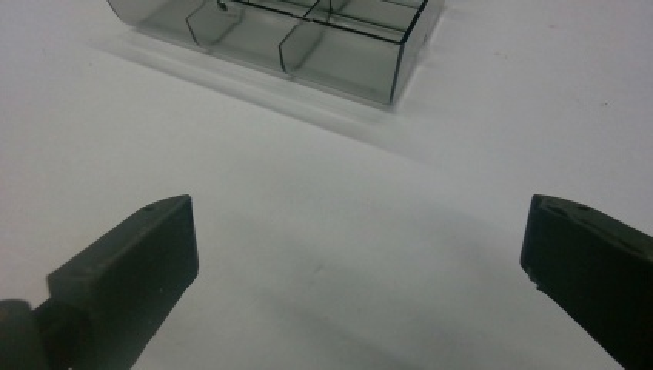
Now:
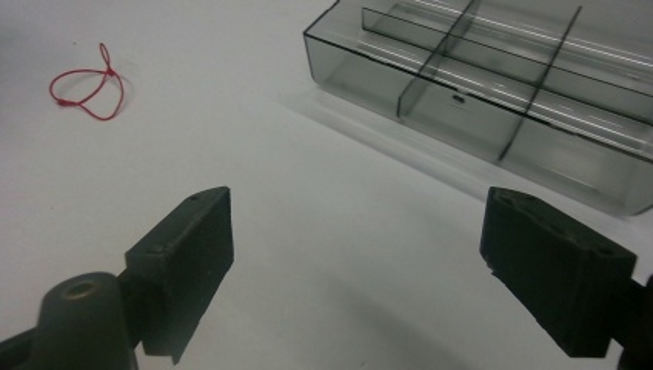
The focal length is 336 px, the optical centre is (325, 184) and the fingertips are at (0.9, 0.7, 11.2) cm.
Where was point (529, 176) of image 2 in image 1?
[318, 87]
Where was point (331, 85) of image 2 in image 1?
[146, 26]
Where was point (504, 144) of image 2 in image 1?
[297, 59]
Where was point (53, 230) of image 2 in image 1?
out of view
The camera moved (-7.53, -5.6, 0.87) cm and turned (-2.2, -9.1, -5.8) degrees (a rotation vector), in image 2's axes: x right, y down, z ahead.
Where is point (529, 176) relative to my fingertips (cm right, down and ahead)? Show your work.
Same point in image 1: (318, 87)
Lens distortion: small
Corrected for the turn = (318, 87) rotated by (2.2, 9.1, 5.8) degrees = (383, 74)
Parallax in x = 383 - 529 = -146 px
Pixels from centre = 383 - 325 = 58 px
Depth = (focal length × move right - pixels from centre × move ahead) / parallax = (336 × (-7.53) - 58 × 0.87) / (-146) = (-2530.08 - 50.46) / (-146) = -2580.54 / (-146) = 17.7 cm
Right of the camera = (x - centre x) × depth / focal length = (529 - 325) × 17.7 / 336 = 10.7 cm
Down from the camera = (y - centre y) × depth / focal length = (176 - 184) × 17.7 / 336 = -0.4 cm
From the fingertips = (right, down, depth) - fingertips = (10.7, -0.4, 17.7) - (0.9, 0.7, 11.2) = (9.8, -1.1, 6.5) cm
Would the fingertips close on that exact spot? no
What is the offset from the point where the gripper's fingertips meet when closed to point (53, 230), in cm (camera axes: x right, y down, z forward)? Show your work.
Same point in image 1: out of view, so can't triangulate
Depth by eye ≈ 18.4 cm
Right of the camera ≈ -15.1 cm
Down from the camera ≈ 2.5 cm
From the fingertips = (right, down, depth) - fingertips = (-15.1, 2.5, 18.4) - (0.9, 0.7, 11.2) = (-16.0, 1.8, 7.2) cm
Would the fingertips close on that exact spot? no
